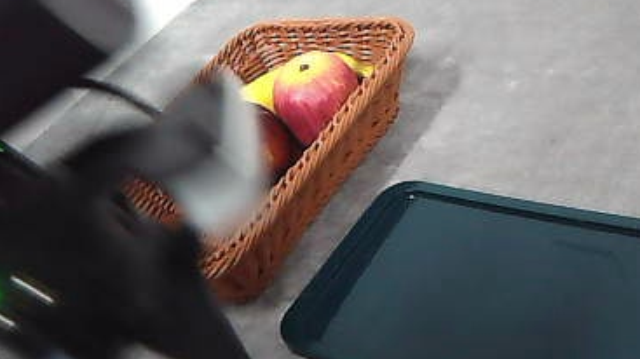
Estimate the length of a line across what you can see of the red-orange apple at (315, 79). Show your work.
Actual span ≈ 6.5 cm
Edge pixels: (283, 121), (336, 54)
Span in the image = √((336 - 283)² + (121 - 54)²) = 85 px
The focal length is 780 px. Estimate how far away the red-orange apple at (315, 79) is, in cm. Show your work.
Distance from the camera = focal length × actual span / span in the image = 780 × 6.5 / 85 = 59.6 cm
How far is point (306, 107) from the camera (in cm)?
58.8
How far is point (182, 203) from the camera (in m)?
0.26
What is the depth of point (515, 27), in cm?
69.8
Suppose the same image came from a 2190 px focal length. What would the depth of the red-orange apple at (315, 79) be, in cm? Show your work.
Distance from the camera = focal length × actual span / span in the image = 2190 × 6.5 / 85 = 167.5 cm
